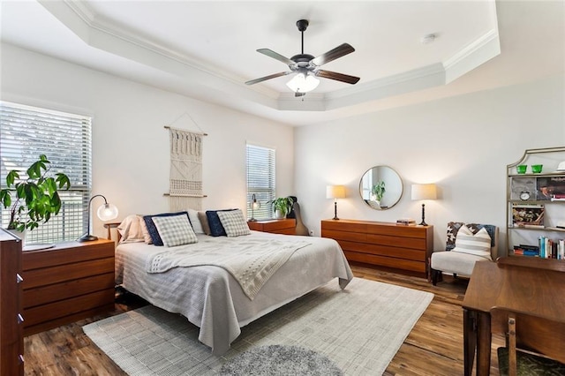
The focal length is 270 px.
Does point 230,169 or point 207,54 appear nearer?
point 207,54

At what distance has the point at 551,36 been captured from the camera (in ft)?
8.37

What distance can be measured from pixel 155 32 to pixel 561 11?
3.68 metres

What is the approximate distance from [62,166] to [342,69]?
367 cm

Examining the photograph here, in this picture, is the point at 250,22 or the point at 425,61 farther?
the point at 425,61

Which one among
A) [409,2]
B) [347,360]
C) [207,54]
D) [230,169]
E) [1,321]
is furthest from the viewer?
[230,169]

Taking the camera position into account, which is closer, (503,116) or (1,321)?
(1,321)

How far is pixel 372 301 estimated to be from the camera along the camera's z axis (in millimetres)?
3115

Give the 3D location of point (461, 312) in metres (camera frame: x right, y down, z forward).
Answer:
(1.91, 1.33, 2.91)

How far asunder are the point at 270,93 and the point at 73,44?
2709 millimetres

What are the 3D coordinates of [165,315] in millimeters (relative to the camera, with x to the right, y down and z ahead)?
(-1178, 1284, 2736)

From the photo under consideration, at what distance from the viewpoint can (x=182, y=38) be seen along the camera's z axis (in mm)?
3020

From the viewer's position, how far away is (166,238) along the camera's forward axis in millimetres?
3088

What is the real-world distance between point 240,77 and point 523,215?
14.2 feet

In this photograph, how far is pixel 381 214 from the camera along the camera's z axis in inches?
195

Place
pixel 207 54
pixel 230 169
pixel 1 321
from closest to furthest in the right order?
pixel 1 321 → pixel 207 54 → pixel 230 169

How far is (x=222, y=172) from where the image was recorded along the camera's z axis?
4723 millimetres

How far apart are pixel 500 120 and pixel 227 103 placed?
13.4 ft

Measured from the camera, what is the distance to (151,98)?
12.5 ft

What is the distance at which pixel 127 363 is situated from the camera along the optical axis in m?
1.98

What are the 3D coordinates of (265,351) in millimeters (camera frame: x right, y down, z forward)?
(-134, 1271, 2109)

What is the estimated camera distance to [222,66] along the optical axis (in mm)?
3734

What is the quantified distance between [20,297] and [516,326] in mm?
2368
